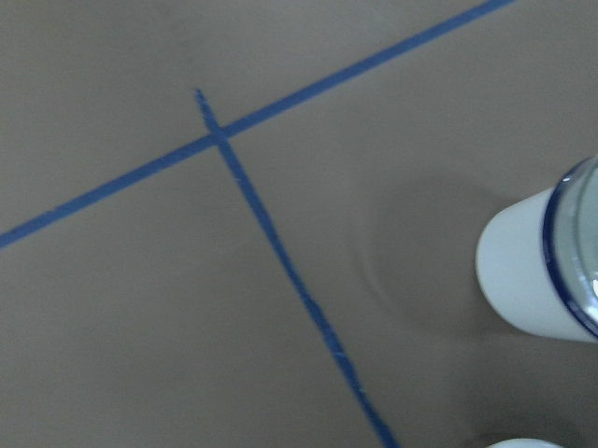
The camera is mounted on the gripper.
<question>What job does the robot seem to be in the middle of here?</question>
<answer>Unclear, perhaps handling white cups</answer>
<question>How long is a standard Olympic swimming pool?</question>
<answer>A standard Olympic swimming pool is 50 metres long.</answer>
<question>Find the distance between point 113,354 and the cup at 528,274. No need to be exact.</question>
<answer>Estimated: 27 cm.</answer>
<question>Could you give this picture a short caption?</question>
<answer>Blue-rimmed white object beside crossing blue lines</answer>
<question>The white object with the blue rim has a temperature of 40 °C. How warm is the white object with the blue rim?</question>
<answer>It is at 40 °C.</answer>
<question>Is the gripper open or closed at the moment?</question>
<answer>I can't tell, because no gripper fingers are clearly visible in the photo.</answer>
